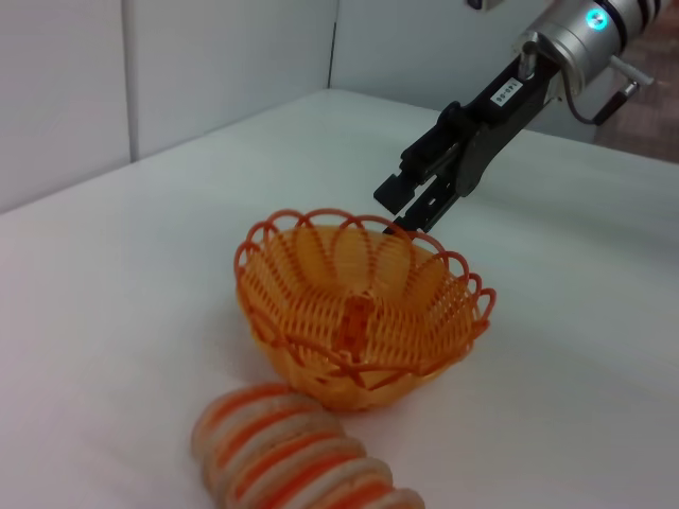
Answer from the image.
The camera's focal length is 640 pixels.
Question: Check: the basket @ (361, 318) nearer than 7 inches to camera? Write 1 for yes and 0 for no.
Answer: 0

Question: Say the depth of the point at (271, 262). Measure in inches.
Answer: 14.4 inches

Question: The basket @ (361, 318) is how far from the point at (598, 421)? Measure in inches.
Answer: 5.2 inches

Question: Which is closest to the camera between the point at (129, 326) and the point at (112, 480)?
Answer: the point at (112, 480)

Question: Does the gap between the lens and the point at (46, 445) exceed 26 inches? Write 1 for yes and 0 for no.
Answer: 0

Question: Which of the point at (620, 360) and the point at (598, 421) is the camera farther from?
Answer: the point at (620, 360)

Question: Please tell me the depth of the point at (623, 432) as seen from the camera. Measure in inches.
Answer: 12.9 inches

